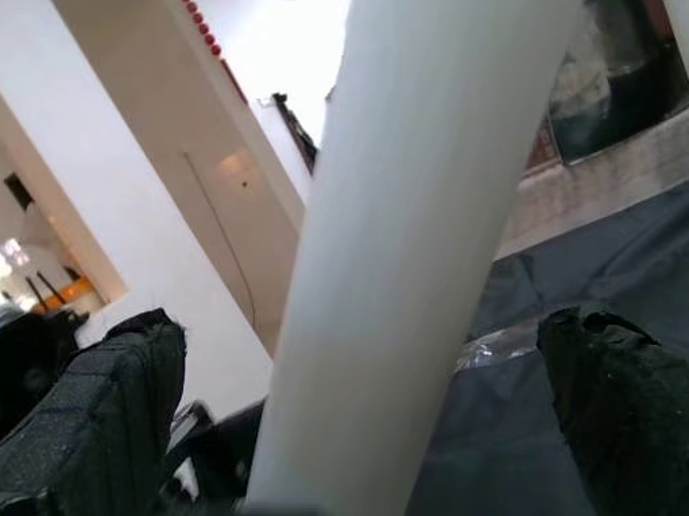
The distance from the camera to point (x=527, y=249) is 74 centimetres.
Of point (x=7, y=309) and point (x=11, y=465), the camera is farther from point (x=7, y=309).
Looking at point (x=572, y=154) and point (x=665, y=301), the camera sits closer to point (x=665, y=301).
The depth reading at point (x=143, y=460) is 8 centimetres.
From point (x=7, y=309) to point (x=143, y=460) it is 11 centimetres.
